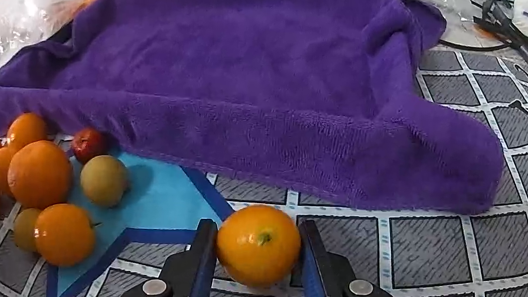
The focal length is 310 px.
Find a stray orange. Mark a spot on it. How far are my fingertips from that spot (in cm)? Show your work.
Where the fingertips would meet: at (260, 235), depth ≈ 12.9 cm
Stray orange: at (259, 245), depth ≈ 10.0 cm
Forward = object depth − fingertip depth = 10.0 − 12.9 = -2.9 cm
Right of the fingertips ≈ -0.1 cm
Down from the fingertips ≈ -0.5 cm
Straight-line distance = √(forward² + right² + down²) = √((-2.9)² + (-0.1)² + (-0.5)²) = 2.9 cm
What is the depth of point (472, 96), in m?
0.17
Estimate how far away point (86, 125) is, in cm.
17.4
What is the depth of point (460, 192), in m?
0.12
